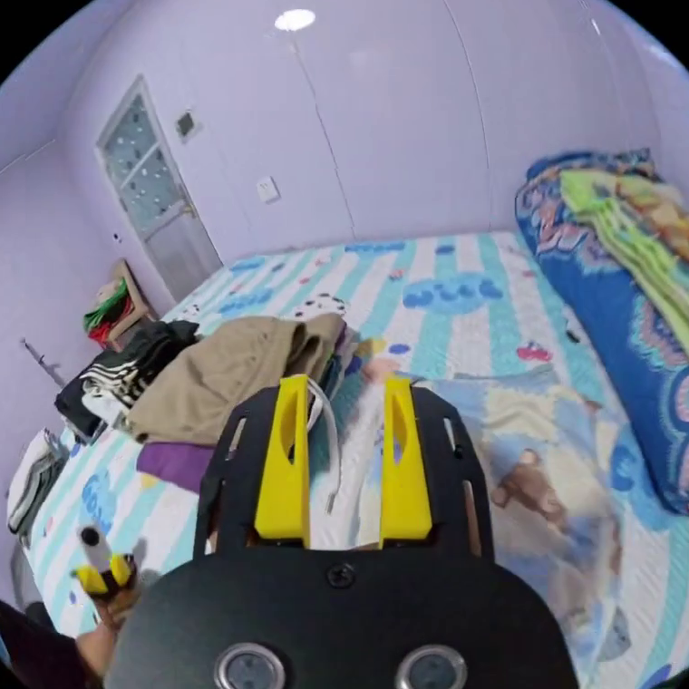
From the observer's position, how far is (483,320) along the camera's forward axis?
478 millimetres

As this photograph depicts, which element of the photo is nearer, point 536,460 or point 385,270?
point 536,460

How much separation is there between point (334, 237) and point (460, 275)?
2.187 ft

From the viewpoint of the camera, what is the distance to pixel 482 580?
35 mm

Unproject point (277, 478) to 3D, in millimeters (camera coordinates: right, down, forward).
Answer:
(-20, 39, 67)

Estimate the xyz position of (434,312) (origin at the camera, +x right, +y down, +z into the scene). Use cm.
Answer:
(19.7, -7.4, 54.1)

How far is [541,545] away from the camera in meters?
0.131

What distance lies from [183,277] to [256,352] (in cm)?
184.6

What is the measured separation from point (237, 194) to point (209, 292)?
1.707 feet

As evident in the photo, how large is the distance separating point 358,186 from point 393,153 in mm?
193

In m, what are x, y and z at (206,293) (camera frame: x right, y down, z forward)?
(-0.668, -0.263, 1.134)

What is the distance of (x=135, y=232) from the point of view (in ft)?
5.158

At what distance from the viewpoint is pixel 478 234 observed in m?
0.812

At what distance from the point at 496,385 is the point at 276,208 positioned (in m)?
1.213

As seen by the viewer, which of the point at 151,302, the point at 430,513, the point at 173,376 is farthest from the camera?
the point at 151,302

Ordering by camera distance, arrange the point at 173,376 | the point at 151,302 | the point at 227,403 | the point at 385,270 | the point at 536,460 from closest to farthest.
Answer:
the point at 536,460 < the point at 227,403 < the point at 173,376 < the point at 385,270 < the point at 151,302

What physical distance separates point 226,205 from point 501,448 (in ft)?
4.984

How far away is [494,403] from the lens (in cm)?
24.7

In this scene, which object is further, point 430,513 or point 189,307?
point 189,307

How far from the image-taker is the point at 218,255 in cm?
144.6

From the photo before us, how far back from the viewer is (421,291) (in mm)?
621

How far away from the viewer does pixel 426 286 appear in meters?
0.634

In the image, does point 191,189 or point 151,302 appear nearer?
point 191,189
